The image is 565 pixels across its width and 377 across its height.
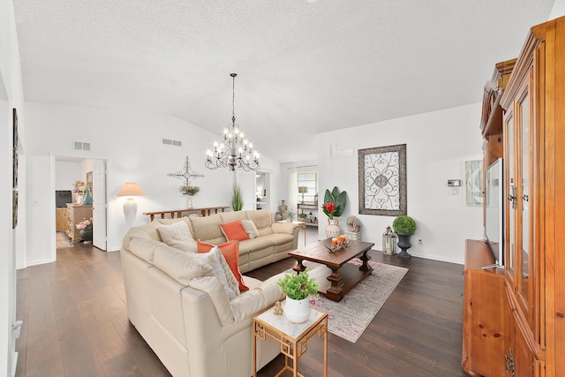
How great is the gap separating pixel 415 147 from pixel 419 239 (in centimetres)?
178

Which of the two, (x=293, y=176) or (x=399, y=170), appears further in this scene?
(x=293, y=176)

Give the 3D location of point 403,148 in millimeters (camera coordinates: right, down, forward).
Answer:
(2381, -785, 4727)

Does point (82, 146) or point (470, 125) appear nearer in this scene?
point (470, 125)

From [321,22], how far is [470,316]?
281 centimetres

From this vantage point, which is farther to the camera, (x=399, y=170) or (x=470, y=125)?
(x=399, y=170)

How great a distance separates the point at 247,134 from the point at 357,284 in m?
4.56

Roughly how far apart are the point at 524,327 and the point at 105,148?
251 inches

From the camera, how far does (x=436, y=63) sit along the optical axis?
116 inches

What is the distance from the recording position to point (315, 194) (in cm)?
828

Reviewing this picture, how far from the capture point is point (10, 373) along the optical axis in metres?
1.58

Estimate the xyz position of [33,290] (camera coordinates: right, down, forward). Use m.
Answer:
(-3.34, 1.36, 3.21)

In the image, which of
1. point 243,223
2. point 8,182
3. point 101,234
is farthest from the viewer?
point 101,234

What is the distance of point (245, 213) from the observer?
479cm

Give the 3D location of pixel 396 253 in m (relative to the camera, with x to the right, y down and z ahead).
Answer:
(2.24, 1.28, 4.70)

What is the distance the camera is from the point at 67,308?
2703 millimetres

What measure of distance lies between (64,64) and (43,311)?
304 centimetres

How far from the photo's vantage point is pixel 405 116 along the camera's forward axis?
4656 millimetres

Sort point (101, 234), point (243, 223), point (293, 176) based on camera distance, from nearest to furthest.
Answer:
point (243, 223) → point (101, 234) → point (293, 176)

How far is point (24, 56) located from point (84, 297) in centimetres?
305

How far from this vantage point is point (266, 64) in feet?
10.7

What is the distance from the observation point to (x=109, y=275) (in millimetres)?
3697

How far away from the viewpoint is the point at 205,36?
8.73 ft
